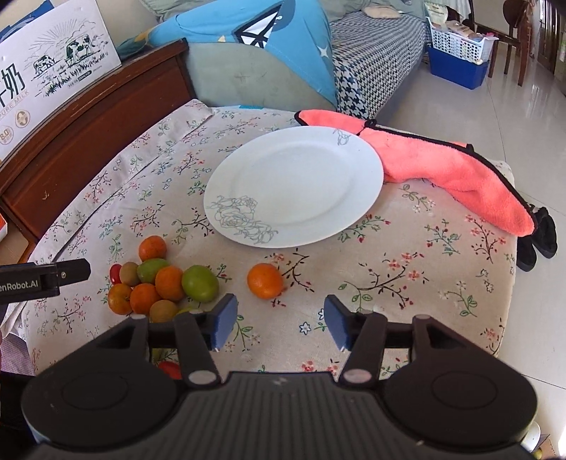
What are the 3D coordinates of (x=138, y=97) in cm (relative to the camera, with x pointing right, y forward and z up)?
(-27.0, 40.0, 27.1)

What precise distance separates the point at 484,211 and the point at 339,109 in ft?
1.098

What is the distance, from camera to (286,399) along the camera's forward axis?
1.94 inches

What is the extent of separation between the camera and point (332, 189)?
0.274 m

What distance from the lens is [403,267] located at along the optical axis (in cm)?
21.4

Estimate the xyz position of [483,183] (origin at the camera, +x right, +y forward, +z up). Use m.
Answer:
(0.207, 0.203, 0.055)

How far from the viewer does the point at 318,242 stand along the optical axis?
245mm

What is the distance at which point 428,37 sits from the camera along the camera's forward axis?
3.561ft

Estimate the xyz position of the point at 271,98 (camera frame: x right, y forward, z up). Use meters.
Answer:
(-0.014, 0.445, 0.263)

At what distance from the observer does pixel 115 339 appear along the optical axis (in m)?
0.068

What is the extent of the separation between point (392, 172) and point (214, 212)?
7.92 inches

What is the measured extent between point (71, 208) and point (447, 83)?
185.3 centimetres

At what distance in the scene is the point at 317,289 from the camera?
214mm

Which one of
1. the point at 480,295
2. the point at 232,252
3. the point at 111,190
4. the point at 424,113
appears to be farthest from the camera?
the point at 424,113

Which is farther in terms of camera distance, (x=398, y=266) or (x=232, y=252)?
(x=232, y=252)

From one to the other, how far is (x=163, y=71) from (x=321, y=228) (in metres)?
0.468

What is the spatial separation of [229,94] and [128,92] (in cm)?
20.8

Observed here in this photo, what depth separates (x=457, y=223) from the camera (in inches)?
9.01

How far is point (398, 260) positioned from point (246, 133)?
1.047 feet

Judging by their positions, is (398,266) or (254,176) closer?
(398,266)

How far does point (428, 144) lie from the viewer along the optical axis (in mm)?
239

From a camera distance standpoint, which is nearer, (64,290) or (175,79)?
(64,290)

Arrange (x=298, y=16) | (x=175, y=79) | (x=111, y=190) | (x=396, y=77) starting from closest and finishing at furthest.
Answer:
(x=298, y=16), (x=111, y=190), (x=175, y=79), (x=396, y=77)
